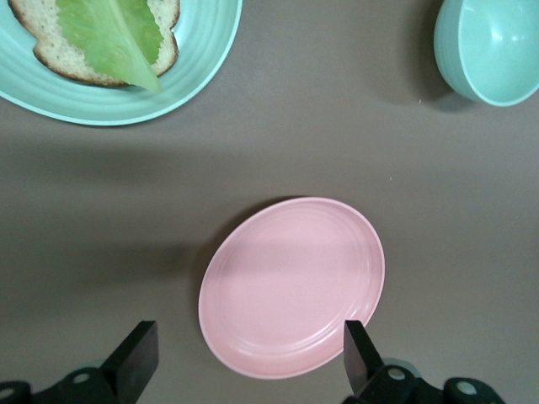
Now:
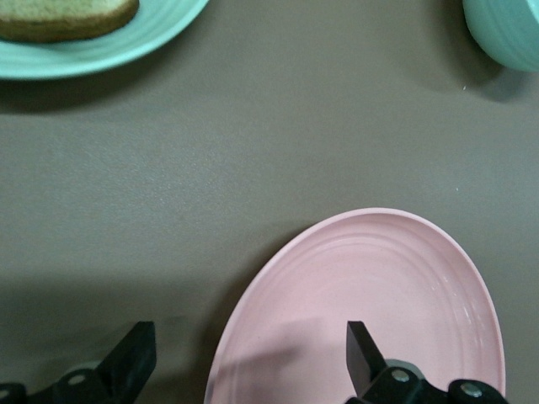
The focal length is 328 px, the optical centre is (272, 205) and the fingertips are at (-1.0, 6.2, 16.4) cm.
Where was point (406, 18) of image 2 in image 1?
[385, 43]
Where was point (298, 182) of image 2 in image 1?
[274, 171]
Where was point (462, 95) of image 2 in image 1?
[416, 107]
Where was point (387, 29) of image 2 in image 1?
[367, 53]
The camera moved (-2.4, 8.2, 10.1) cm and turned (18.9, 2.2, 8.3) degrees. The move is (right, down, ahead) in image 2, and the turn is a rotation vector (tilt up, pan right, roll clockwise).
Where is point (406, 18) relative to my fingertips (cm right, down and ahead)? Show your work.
Match in image 1: (385, 43)
Lens distortion: small
Without the rotation = (385, 43) rotated by (-18.9, -2.2, -8.3) degrees = (346, 152)
Shift in y = 152 - 18 = 134 px
Pixels from centre = 152 - 205 = -53 px
Depth = (focal length * move down - pixels from centre * move ahead) / shift = (328 * 8.2 - (-53) * 10.1) / 134 = (2689.6 - (-535.3)) / 134 = 3224.9 / 134 = 24.1 cm
Right of the camera: about 10.0 cm
Down from the camera: about -14.0 cm
From the fingertips = (right, down, depth) - fingertips = (10.0, -14.0, 24.1) - (-1.0, 6.2, 16.4) = (11.0, -20.2, 7.7) cm
Would closing now pinch that exact spot? no
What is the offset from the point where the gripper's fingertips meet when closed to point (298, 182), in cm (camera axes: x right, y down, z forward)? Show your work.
Match in image 1: (274, 171)
Lens distortion: small
Without the rotation = (274, 171) rotated by (-18.9, -2.2, -8.3) degrees = (264, 281)
Shift in y = 281 - 182 = 99 px
Pixels from centre = 281 - 205 = 76 px
Depth = (focal length * move down - pixels from centre * move ahead) / shift = (328 * 8.2 - 76 * 10.1) / 99 = (2689.6 - 767.6) / 99 = 1922 / 99 = 19.4 cm
Right of the camera = (x - centre x) * depth / focal length = (298 - 272) * 19.4 / 328 = 1.5 cm
Down from the camera = (y - centre y) * depth / focal length = (182 - 205) * 19.4 / 328 = -1.4 cm
From the fingertips = (right, down, depth) - fingertips = (1.5, -1.4, 19.4) - (-1.0, 6.2, 16.4) = (2.5, -7.6, 3.0) cm
Would closing now pinch that exact spot? no
